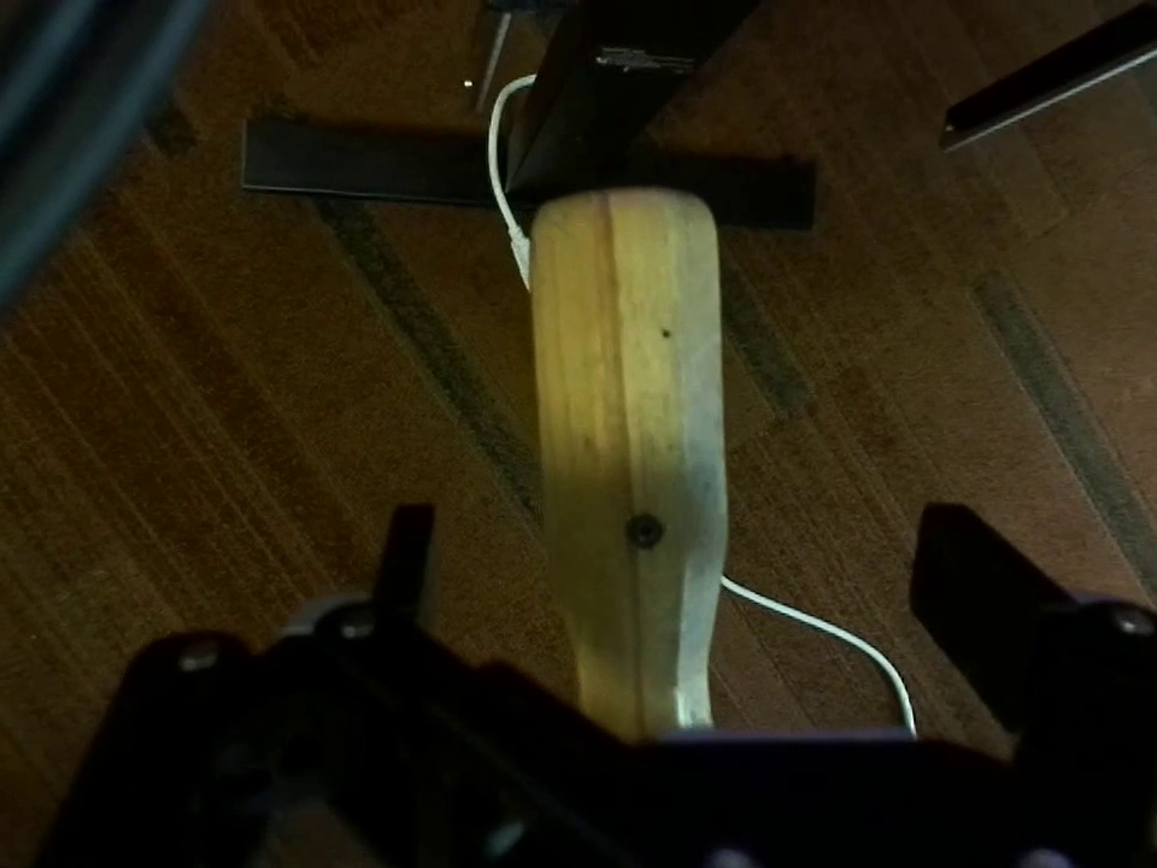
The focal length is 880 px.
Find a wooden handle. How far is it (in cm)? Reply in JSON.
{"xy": [624, 242], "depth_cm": 15.5}
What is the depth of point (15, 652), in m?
0.965
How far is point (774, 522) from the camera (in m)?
1.081
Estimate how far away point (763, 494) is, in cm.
107.8
